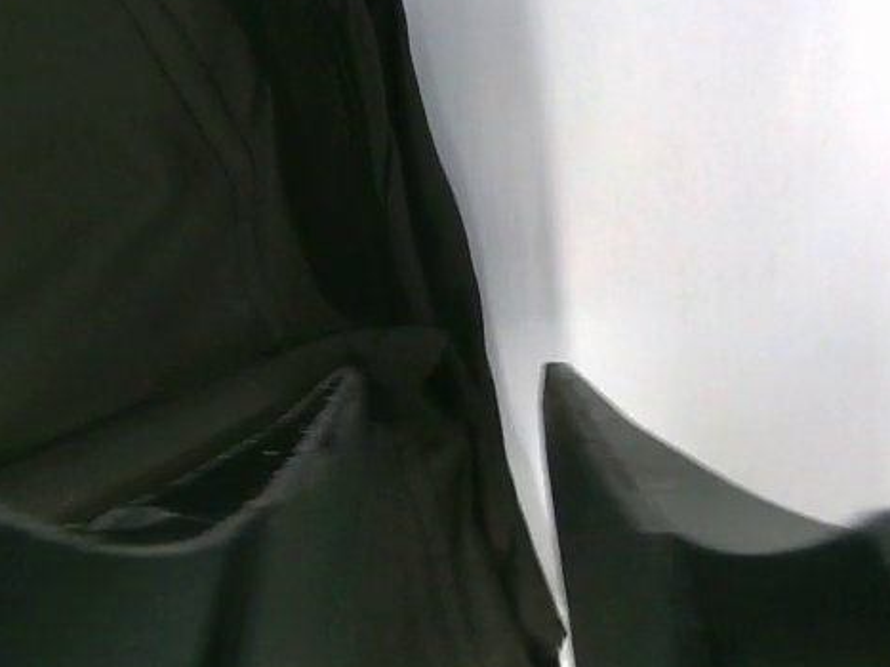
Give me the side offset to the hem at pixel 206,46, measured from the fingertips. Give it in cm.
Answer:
left 4.5
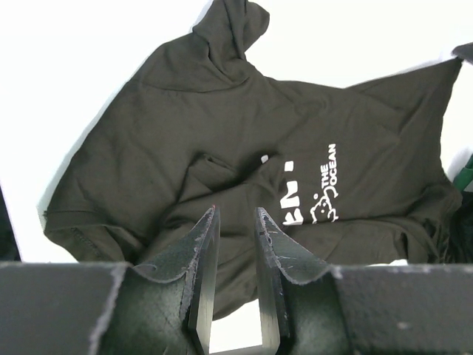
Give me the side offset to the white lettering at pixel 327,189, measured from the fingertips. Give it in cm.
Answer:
right 13.0
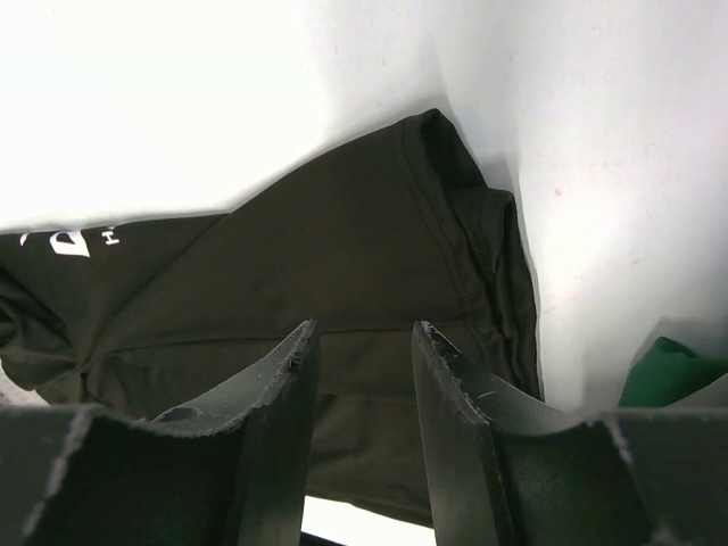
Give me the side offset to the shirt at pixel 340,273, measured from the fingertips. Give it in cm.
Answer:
left 1.5
